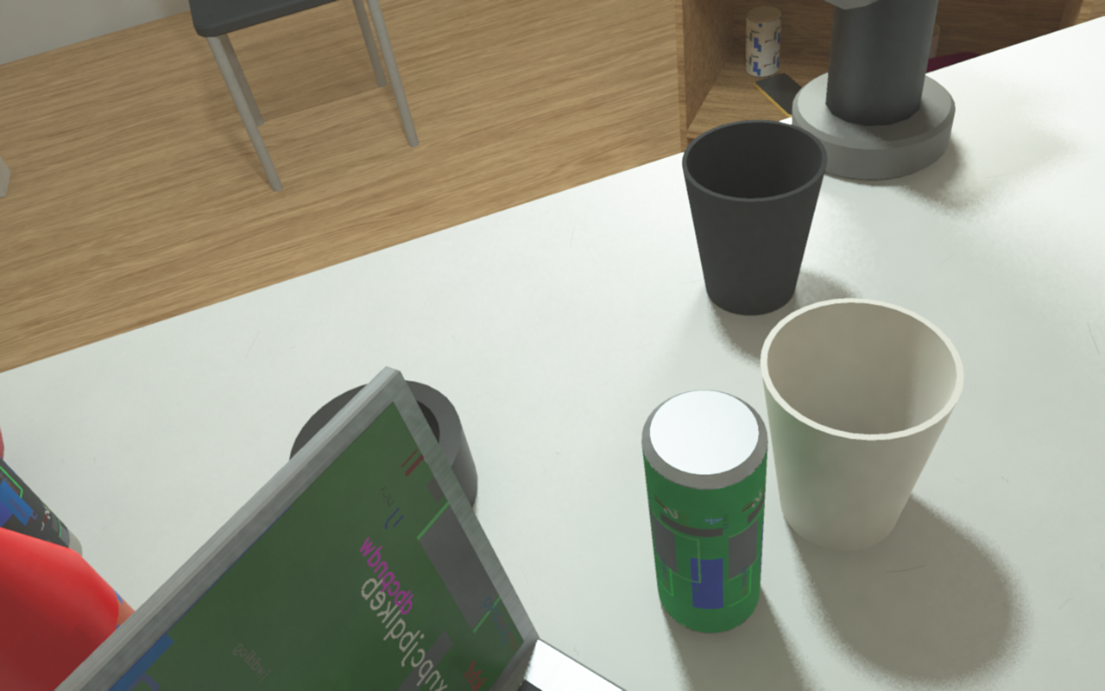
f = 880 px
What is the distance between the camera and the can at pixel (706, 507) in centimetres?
36.7cm

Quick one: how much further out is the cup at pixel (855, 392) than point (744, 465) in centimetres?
11.9cm

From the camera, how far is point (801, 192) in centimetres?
52.4cm

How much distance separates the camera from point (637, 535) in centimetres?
49.7cm

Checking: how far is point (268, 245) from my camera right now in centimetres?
216.8cm

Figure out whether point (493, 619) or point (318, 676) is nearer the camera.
Point (318, 676)

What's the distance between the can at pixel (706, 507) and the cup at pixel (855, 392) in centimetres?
15.5cm

